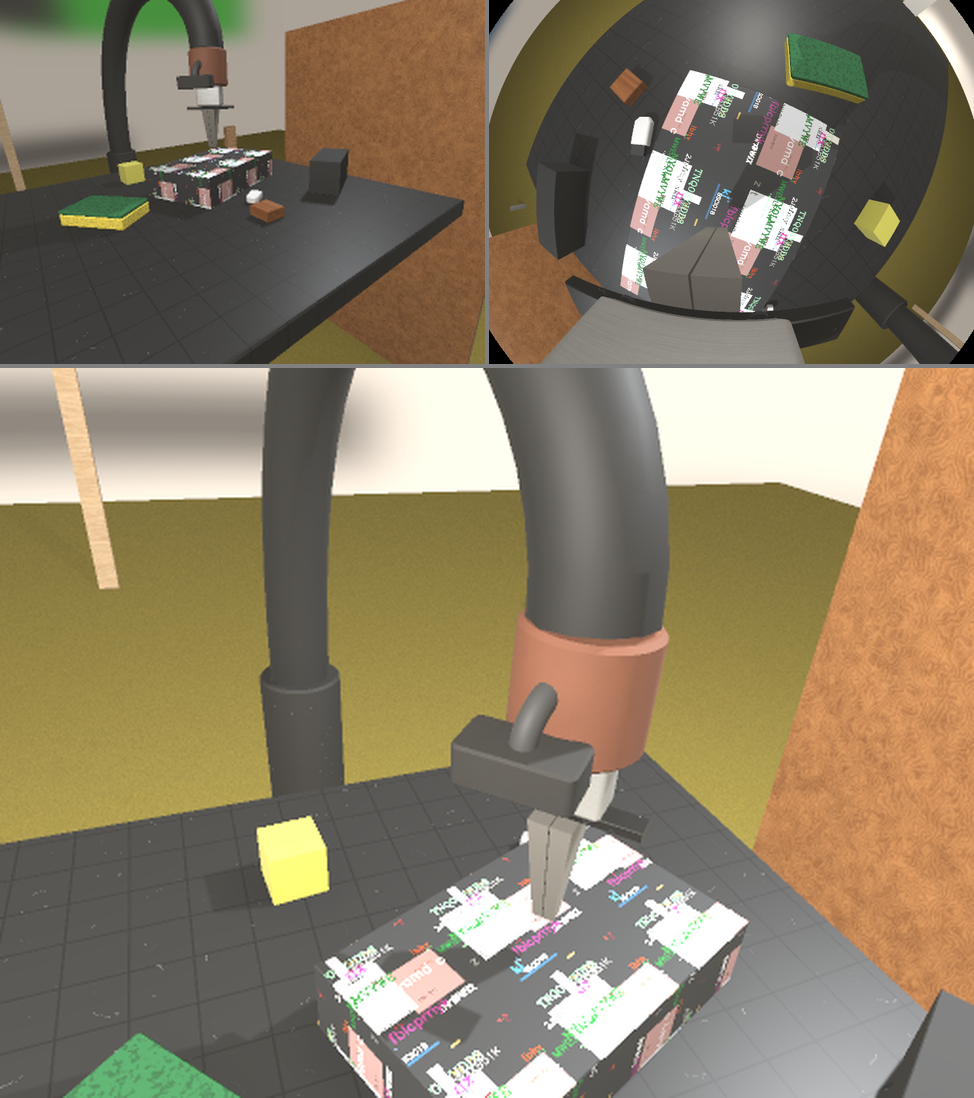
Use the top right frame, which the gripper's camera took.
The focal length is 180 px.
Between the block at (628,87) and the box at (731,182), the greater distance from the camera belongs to the block.
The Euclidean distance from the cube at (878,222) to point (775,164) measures 16 cm.
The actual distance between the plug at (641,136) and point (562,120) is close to 20 cm.
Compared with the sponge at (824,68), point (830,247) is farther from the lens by 4 cm.
